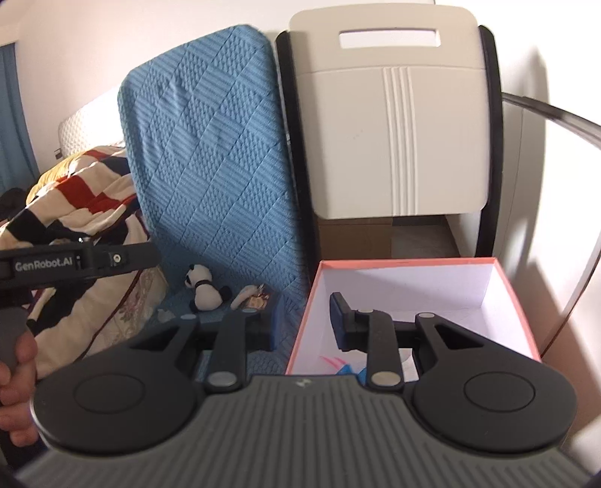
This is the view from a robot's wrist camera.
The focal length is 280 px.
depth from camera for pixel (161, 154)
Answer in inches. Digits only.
19.0
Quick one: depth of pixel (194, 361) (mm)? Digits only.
74
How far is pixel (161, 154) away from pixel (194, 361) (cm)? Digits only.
51.5
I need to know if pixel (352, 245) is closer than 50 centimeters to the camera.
No.
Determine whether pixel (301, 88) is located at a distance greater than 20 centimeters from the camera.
Yes.
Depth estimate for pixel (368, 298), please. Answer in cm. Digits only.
47.9
